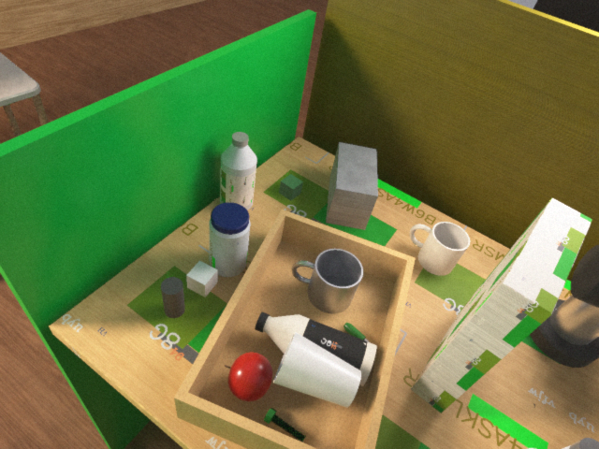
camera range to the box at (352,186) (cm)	83.5
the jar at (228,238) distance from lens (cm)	68.4
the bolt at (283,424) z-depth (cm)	59.7
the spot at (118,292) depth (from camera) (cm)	71.5
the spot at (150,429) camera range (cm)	126.2
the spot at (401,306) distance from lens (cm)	69.1
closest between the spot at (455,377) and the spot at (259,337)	spot at (455,377)
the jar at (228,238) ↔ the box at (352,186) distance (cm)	28.2
